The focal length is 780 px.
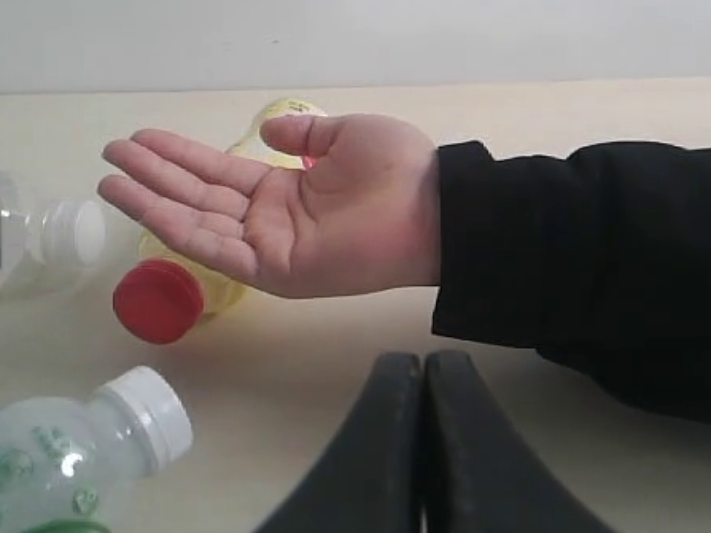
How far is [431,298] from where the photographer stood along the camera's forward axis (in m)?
0.442

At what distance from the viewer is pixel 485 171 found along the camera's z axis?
301mm

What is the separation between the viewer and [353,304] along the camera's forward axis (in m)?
0.443

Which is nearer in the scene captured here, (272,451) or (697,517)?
(697,517)

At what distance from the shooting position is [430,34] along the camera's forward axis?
640mm

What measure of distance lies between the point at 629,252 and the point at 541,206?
0.035m

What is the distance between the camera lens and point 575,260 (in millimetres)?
285

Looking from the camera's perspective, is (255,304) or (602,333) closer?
(602,333)

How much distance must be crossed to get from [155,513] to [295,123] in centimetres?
17.3

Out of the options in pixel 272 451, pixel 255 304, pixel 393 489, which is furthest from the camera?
pixel 255 304

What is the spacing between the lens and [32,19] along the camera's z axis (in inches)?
25.94

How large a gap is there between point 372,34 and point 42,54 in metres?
0.282

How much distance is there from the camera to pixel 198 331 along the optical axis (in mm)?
433

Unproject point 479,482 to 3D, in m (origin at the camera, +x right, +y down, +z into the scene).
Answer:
(0.013, 0.022, 0.082)

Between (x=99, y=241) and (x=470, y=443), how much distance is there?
1.469 feet

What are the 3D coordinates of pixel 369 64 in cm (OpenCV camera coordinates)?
(1.2, -17.4, 66.3)

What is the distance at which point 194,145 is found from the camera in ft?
1.190

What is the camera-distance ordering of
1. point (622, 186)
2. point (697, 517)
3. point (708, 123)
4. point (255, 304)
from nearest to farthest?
point (622, 186), point (697, 517), point (255, 304), point (708, 123)

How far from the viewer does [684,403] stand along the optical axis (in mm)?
306

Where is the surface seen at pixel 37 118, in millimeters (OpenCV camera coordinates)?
(-260, -122, 659)

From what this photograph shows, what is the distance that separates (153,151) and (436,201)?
0.135 m

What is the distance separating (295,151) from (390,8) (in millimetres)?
328

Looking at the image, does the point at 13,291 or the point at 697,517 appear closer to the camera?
the point at 697,517
